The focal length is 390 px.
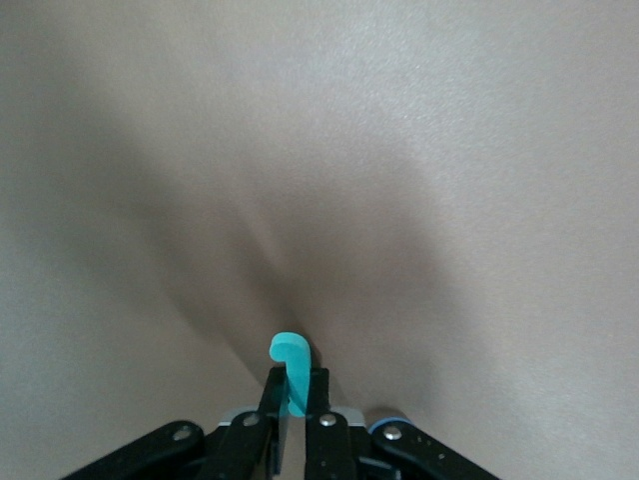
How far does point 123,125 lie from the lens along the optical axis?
0.144m

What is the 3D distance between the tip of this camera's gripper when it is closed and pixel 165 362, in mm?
58

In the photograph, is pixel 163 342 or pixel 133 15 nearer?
pixel 133 15

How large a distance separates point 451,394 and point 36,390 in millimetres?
182

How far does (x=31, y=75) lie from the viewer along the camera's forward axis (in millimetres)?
142

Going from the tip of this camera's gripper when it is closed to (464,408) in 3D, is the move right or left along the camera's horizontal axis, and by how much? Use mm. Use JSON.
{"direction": "right", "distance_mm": 69}

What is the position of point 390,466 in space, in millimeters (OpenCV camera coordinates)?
(18, 60, 104)

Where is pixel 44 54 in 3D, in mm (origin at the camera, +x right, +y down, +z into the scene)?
(-102, -69, 140)

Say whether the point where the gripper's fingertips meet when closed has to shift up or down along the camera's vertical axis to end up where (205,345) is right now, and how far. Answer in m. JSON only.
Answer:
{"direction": "up", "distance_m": 0.020}

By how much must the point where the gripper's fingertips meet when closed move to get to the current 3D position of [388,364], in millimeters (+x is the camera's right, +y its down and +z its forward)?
(37, -14, -7)

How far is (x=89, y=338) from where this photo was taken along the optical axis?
0.164 metres

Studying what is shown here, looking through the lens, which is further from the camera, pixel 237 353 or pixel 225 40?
pixel 237 353

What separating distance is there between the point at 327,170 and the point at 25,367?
0.159 metres

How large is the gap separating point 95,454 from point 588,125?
0.244m

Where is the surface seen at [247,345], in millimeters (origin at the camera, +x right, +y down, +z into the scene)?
(-31, 42, 160)

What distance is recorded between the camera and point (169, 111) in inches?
5.57

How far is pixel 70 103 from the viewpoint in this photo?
0.143m

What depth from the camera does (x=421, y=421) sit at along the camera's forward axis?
6.36 inches

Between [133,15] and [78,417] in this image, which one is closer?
[133,15]

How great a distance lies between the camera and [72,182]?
150 mm

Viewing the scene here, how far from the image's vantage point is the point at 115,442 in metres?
0.175

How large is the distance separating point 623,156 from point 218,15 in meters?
0.149

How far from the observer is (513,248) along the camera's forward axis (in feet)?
0.469

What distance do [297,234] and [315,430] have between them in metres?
0.068

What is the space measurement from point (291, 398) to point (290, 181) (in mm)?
86
